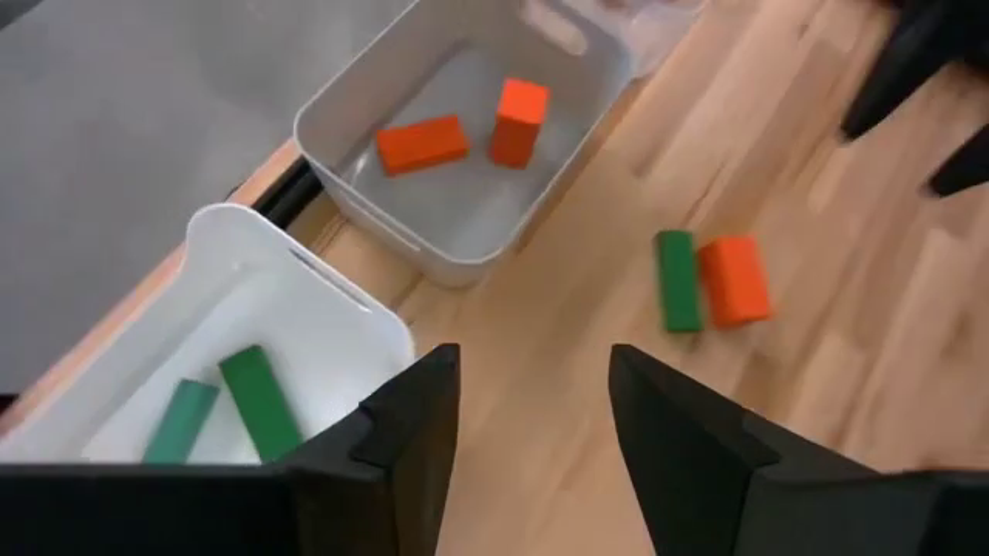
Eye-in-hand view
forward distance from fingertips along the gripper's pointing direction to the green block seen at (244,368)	163 mm
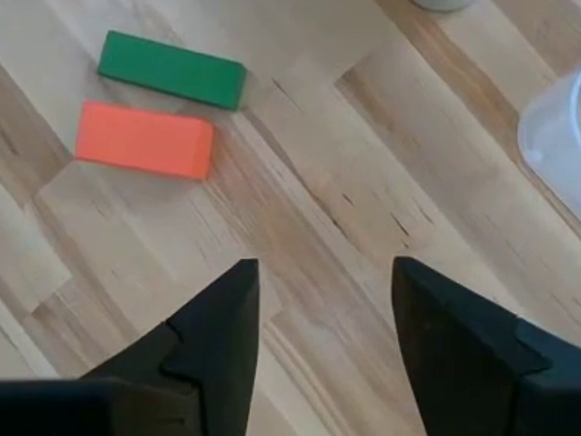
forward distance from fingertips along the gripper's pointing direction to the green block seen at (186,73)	163 mm
